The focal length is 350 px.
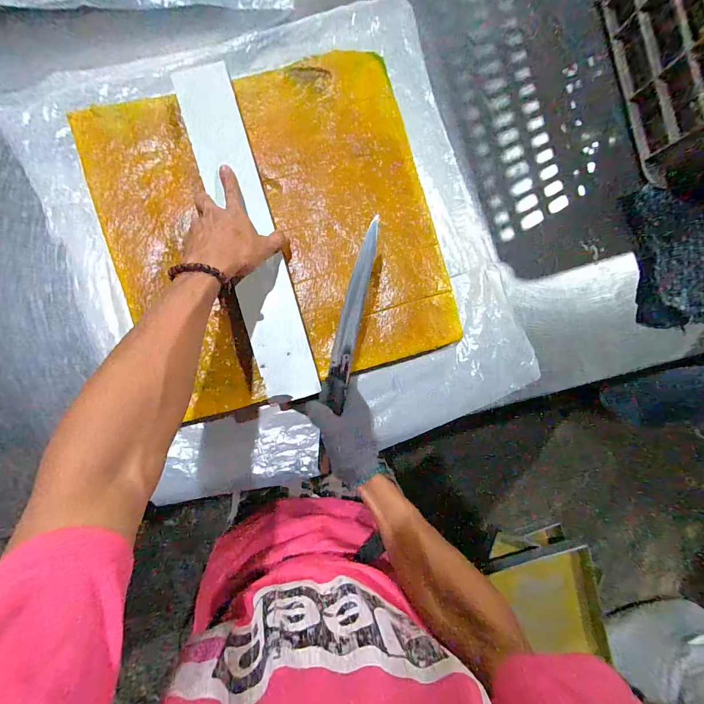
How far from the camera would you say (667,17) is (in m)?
0.487

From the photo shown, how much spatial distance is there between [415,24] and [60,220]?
22.66 inches

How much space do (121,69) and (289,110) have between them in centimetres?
22.9

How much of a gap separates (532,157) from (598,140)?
4.35 inches

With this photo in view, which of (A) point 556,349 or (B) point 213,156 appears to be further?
(A) point 556,349

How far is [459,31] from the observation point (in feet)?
1.682

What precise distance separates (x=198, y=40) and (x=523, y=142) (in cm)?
48.6

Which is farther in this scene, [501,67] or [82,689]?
[501,67]

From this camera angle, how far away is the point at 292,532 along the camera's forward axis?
0.473 metres

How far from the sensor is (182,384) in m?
0.306

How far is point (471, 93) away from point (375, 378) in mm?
457

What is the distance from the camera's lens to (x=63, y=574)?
18.5 cm

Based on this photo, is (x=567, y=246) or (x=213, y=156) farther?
(x=567, y=246)

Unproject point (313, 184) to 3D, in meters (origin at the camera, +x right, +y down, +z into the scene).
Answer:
(-0.053, -0.232, 0.481)

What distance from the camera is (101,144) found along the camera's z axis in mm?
448

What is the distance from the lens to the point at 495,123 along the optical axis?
0.536m

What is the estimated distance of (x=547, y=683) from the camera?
0.272 meters

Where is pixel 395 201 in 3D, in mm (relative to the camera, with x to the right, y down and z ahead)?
(60, -210, 486)

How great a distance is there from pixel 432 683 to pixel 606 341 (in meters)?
0.537

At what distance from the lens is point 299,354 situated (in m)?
0.456

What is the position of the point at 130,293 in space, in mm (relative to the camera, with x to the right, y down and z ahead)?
(-290, -76, 456)

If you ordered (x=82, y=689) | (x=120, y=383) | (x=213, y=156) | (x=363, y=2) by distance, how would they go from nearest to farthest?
1. (x=82, y=689)
2. (x=120, y=383)
3. (x=213, y=156)
4. (x=363, y=2)

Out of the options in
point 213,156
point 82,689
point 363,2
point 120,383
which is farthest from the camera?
point 363,2
